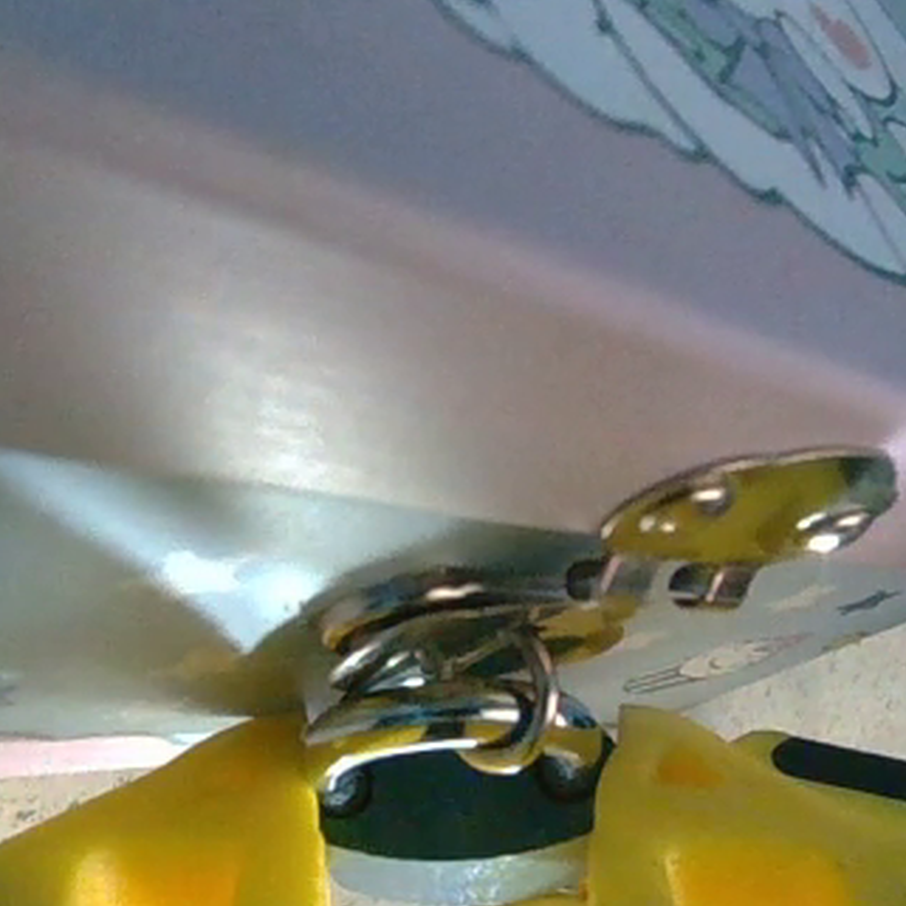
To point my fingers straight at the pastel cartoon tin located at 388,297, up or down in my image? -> Up
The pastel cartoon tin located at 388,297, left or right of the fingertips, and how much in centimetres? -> Left: 0.3 centimetres
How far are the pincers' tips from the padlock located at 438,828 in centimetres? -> Approx. 2.3 centimetres
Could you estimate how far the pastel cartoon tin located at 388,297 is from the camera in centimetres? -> Approx. 4.5 centimetres
